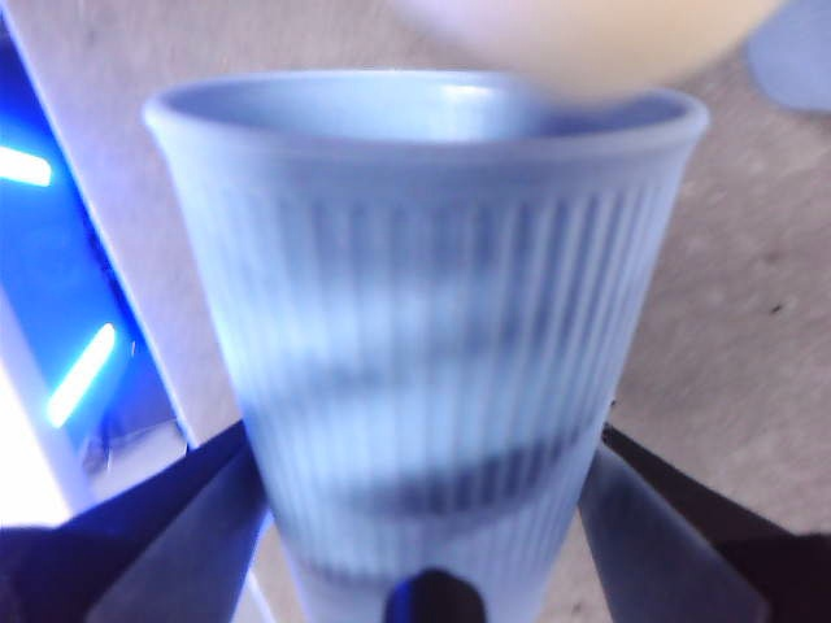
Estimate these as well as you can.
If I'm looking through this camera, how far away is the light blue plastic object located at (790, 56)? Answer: 21.6 centimeters.
